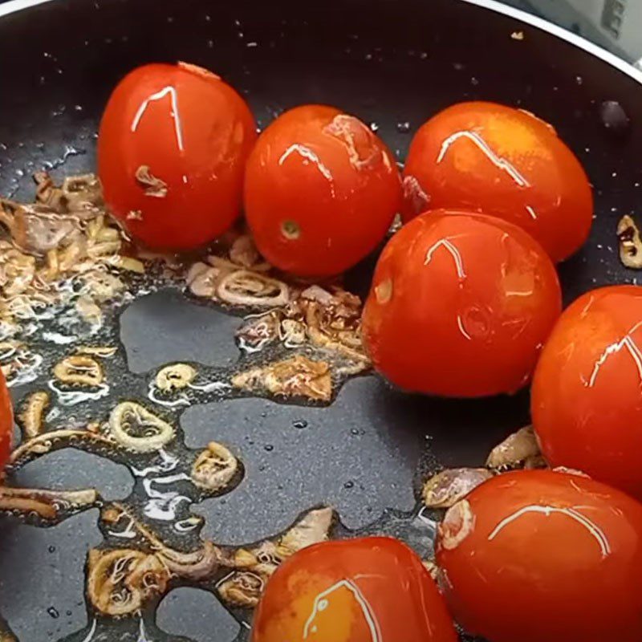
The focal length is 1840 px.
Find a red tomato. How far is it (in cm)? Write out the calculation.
Location: (461, 305)
Endpoints: (369, 353), (549, 258)
Span in pixels = √((549 − 369)² + (353 − 258)²) = 204 px
Actual span ≈ 5.2 cm
Depth = focal length × actual span / span in pixels = 1840 × 5.2 / 204 = 46.9 cm
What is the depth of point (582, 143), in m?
0.540
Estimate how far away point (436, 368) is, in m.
0.475
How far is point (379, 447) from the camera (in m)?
0.485
